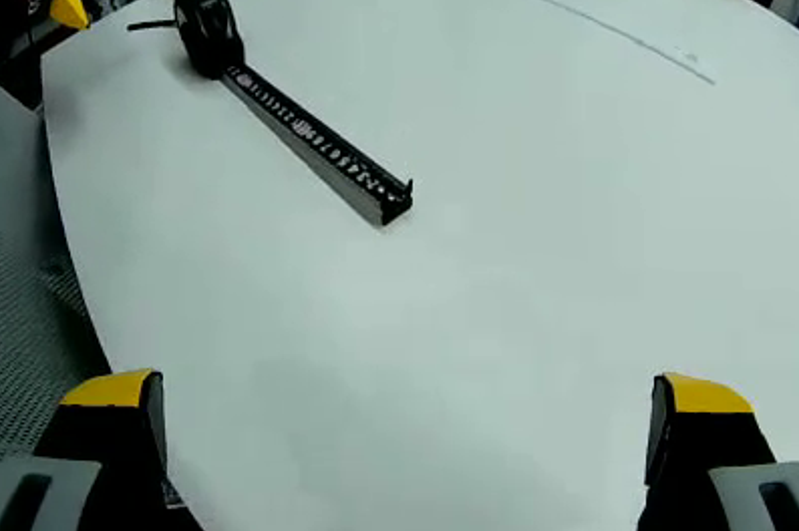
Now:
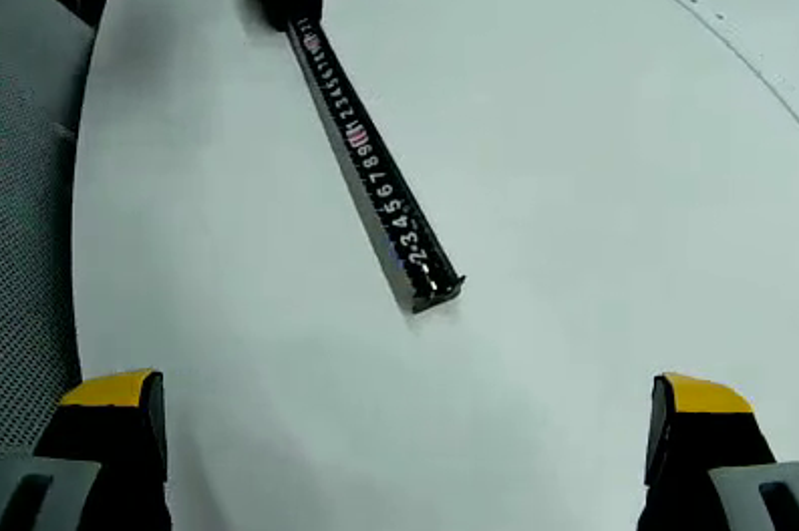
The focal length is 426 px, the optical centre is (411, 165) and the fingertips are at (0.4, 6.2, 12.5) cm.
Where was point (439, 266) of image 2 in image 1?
[390, 184]
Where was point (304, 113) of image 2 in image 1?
[255, 131]
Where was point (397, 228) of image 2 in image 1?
[352, 173]
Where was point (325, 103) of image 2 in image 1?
[269, 116]
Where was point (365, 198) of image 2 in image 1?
[323, 163]
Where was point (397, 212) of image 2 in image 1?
[349, 163]
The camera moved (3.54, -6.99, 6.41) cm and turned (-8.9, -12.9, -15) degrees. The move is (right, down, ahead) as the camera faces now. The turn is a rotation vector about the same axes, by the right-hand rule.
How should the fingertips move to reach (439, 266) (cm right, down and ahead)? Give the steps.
Same point in image 1: (390, 184)
Lens distortion: small
Without the rotation = (390, 184) rotated by (8.9, 12.9, 15) degrees = (490, 124)
Parallax in y = 124 - 266 = -142 px
Pixels from centre = 124 - 165 = -41 px
Depth = (focal length × move down - pixels from centre × move ahead) / parallax = (426 × (-6.99) - (-41) × 6.41) / (-142) = (-2977.74 - (-262.81)) / (-142) = -2714.93 / (-142) = 19.1 cm
Right of the camera ≈ 1.3 cm
Down from the camera ≈ 4.7 cm
From the fingertips = (right, down, depth) - fingertips = (1.3, 4.7, 19.1) - (0.4, 6.2, 12.5) = (0.9, -1.5, 6.6) cm
Between the fingers? no
